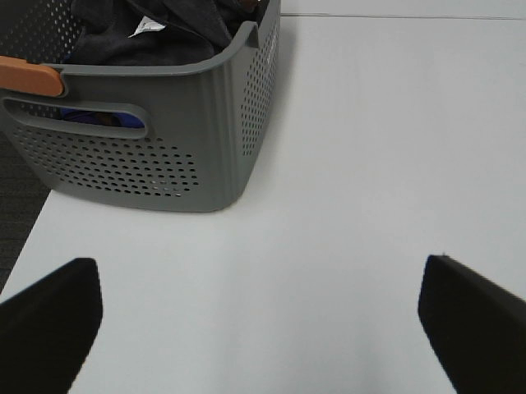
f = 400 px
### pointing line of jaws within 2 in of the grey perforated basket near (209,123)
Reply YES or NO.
YES

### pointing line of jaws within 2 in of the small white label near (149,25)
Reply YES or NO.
NO

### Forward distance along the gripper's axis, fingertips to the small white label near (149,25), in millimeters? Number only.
384

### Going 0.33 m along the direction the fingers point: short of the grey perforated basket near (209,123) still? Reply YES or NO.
NO

